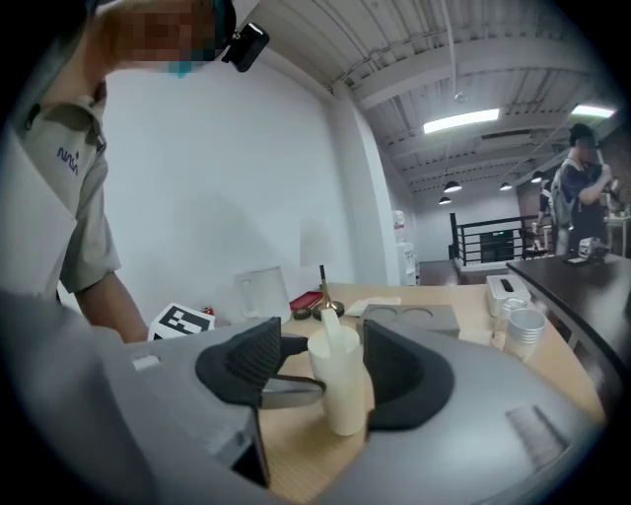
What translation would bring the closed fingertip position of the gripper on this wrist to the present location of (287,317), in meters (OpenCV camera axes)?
(-0.115, 0.203, 0.419)

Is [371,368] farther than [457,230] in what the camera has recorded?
No

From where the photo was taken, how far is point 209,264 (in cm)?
46.8

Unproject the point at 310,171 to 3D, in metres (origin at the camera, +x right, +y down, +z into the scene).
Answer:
(-0.065, -0.524, 0.931)

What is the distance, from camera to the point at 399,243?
5.777ft

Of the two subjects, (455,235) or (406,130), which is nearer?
(406,130)

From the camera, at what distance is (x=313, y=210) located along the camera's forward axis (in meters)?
0.922

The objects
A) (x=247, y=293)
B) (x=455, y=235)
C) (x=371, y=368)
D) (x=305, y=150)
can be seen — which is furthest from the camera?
(x=455, y=235)

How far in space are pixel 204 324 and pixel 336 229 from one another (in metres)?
1.018

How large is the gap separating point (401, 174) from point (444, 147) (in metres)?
1.387

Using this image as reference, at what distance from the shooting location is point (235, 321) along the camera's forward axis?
50.4cm

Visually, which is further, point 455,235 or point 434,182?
point 434,182

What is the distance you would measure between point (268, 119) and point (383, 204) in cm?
113.8

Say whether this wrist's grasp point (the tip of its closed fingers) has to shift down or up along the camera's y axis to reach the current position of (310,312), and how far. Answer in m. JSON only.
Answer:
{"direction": "down", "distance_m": 0.196}

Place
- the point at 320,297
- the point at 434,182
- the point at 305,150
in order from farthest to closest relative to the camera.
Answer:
the point at 434,182 > the point at 305,150 > the point at 320,297

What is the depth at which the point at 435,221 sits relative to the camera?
384.5 cm

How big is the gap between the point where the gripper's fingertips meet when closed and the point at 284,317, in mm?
470

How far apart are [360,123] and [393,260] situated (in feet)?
4.683

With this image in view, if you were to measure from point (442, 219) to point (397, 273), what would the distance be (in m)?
3.816

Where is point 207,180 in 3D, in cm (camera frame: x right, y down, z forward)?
(-44.2, -27.3, 47.5)

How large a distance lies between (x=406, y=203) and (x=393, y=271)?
3.019 m

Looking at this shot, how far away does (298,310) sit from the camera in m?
0.571

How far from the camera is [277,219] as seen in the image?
720mm

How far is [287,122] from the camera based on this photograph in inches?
31.66

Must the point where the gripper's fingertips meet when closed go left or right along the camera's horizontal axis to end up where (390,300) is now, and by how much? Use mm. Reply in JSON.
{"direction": "right", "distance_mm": 280}

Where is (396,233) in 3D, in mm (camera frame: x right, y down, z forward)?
(964, -199, 1738)

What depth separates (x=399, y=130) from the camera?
2.020 m
